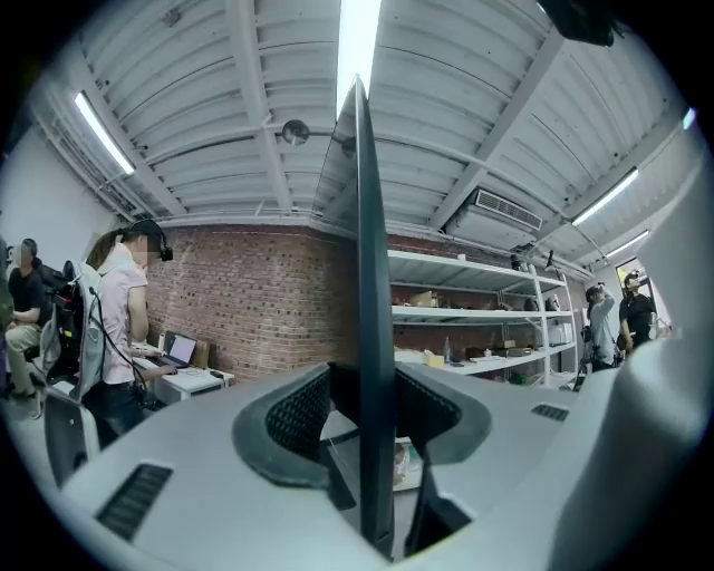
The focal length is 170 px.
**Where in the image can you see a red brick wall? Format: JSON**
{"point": [247, 302]}

